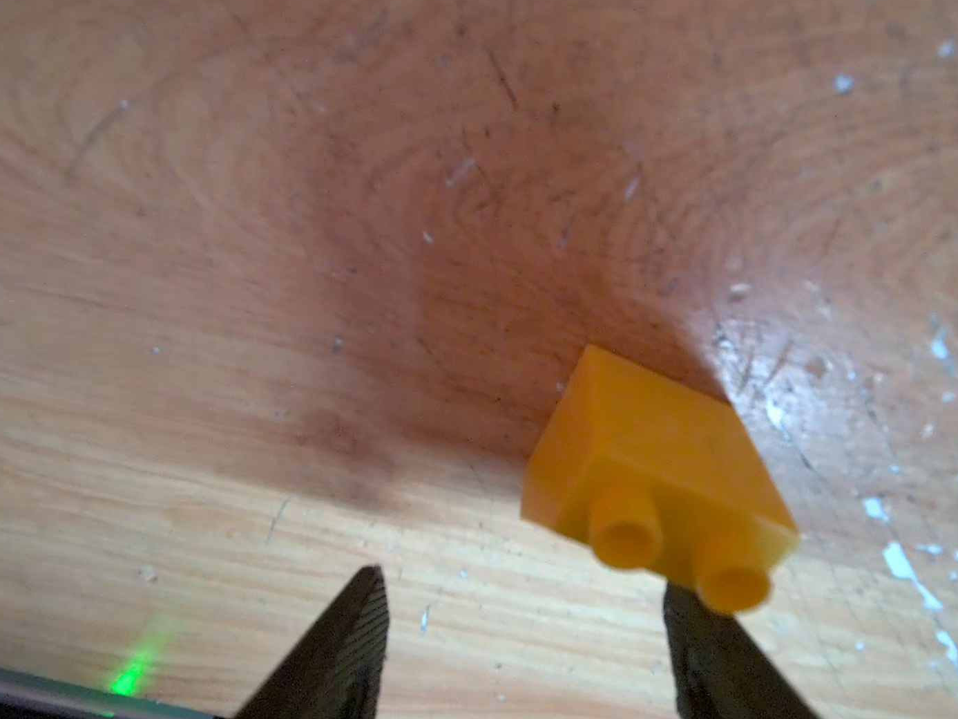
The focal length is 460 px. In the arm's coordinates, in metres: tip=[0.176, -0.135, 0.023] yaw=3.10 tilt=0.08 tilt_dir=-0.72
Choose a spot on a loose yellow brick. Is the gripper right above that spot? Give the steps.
Loose yellow brick: pixel (653, 455)
Spot straight below the gripper: (522, 536)
Error right in the image: about 0.020 m
Error up in the image: about 0.041 m
Image right, in the arm's axes = (cos(yaw), sin(yaw)) = (cos(3.10), sin(3.10)) = (-0.999, 0.042)
Image up, in the arm's axes = (-sin(yaw), cos(yaw)) = (-0.042, -0.999)
Move = error right * image right + error up * image up = 0.020 * (-0.999, 0.042) + 0.041 * (-0.042, -0.999) = (-0.022, -0.040) m
Target = tip + move = (0.176, -0.135) + (-0.022, -0.040) = (0.154, -0.175) m
Length of the move = sqrt((-0.022)^2 + (-0.040)^2) = 0.046 m
Lined up (within 0.02 m)? 0.046 >= 0.02, so no
